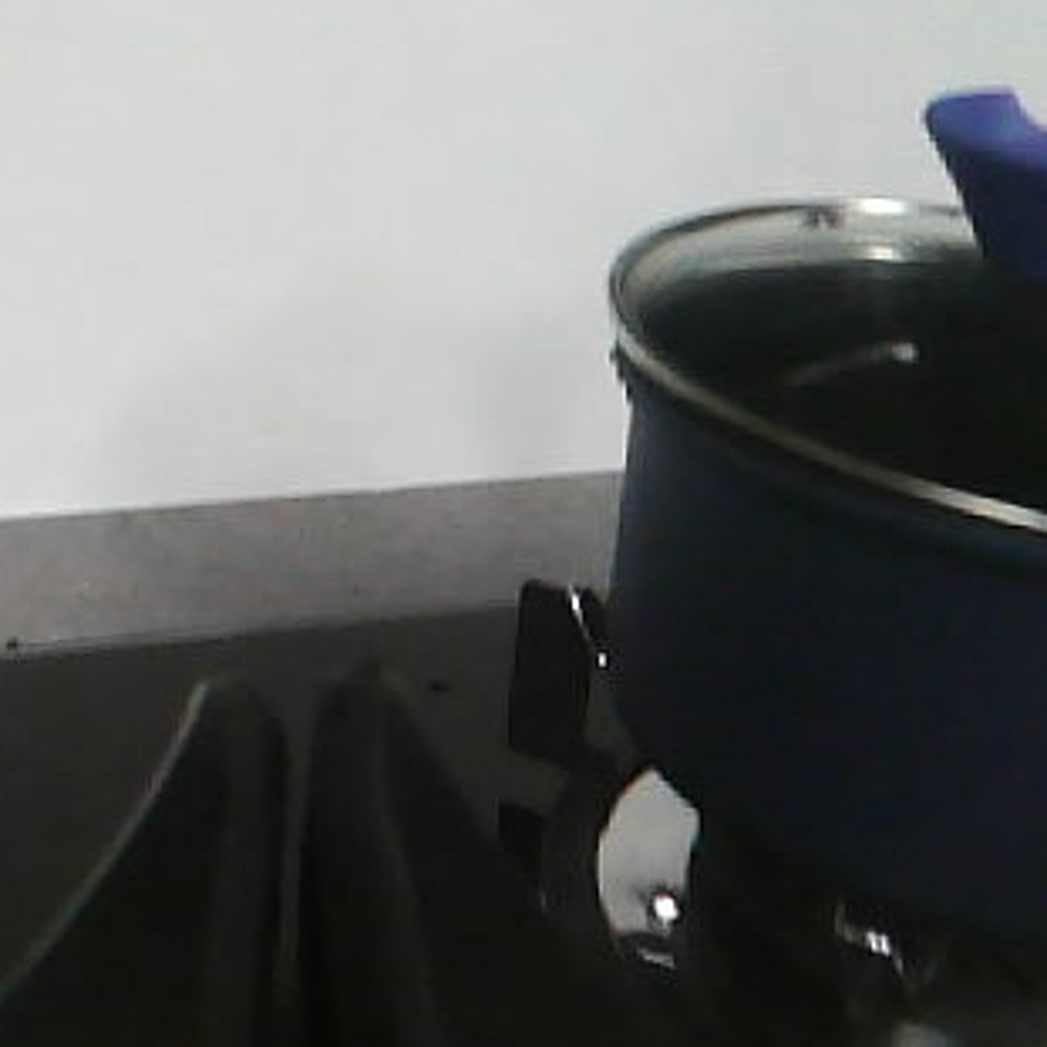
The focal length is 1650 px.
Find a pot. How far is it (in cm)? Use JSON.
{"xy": [991, 611], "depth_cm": 26.3}
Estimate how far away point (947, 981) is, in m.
0.318
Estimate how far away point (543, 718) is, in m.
0.422
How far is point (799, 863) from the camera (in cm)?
30.3
